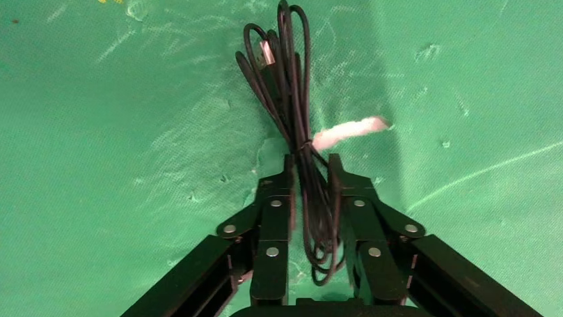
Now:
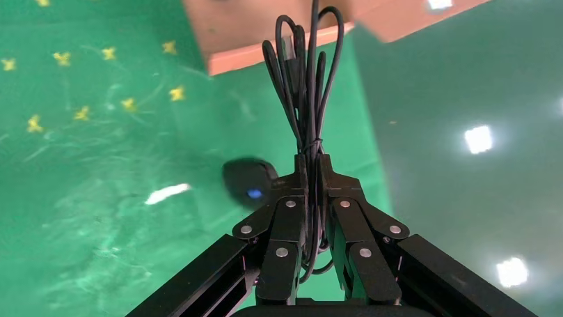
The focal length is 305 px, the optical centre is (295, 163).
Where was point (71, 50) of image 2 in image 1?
out of view
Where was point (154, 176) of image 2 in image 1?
[328, 96]
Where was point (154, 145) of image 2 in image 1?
[329, 27]
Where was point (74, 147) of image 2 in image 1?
[177, 28]
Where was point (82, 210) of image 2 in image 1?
[198, 161]
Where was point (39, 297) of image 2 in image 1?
hidden
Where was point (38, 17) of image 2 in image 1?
out of view
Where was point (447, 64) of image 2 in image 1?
out of view
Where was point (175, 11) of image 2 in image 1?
out of view
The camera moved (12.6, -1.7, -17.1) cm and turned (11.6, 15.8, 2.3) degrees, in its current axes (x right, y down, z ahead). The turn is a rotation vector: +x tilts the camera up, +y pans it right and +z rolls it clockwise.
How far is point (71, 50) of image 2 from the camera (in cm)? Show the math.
In image 1: out of view, so can't triangulate
Depth ≈ 30.7 cm
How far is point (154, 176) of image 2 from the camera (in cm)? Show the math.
In image 1: (328, 96)
Lens distortion: small
Without the rotation = (328, 96) rotated by (-11.6, -15.8, -2.3) degrees = (242, 159)
Disparity in x = 242 − 154 = 88 px
Pixels from centre = 242 − 295 = -53 px
Depth = (focal length × move right − pixels from centre × move ahead) / disparity = (305 × 12.6 − (-53) × (-17.1)) / 88 = (3843 − 906.3) / 88 = 2936.7 / 88 = 33.4 cm
